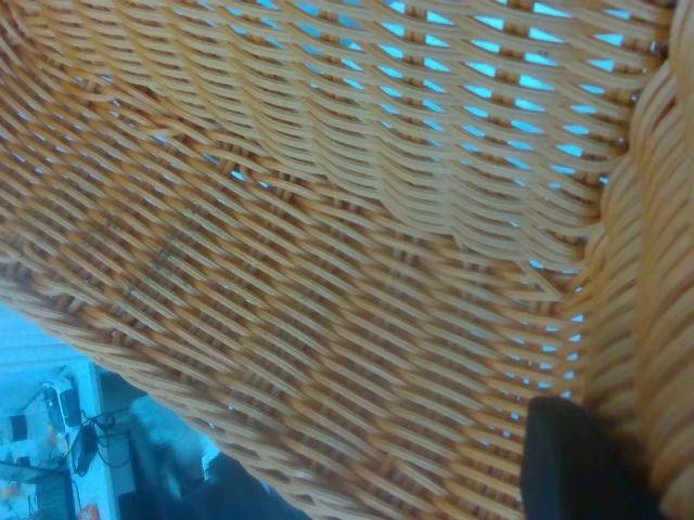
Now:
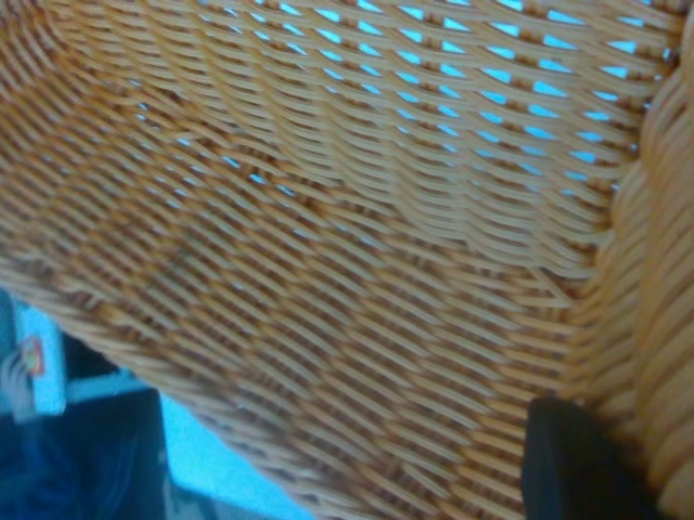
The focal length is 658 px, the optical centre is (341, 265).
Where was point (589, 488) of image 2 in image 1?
on the gripper
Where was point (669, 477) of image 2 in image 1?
on the gripper
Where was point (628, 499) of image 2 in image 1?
on the gripper
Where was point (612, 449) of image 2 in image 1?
on the gripper
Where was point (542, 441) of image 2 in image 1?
on the gripper
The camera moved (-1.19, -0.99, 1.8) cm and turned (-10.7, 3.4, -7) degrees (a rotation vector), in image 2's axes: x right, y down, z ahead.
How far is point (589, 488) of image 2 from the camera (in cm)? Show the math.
Match in image 1: it moves with the camera, so can't triangulate
Estimated depth ≈ 9.1 cm
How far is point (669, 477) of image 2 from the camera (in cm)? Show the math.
Match in image 1: it moves with the camera, so can't triangulate
Estimated depth ≈ 8.8 cm
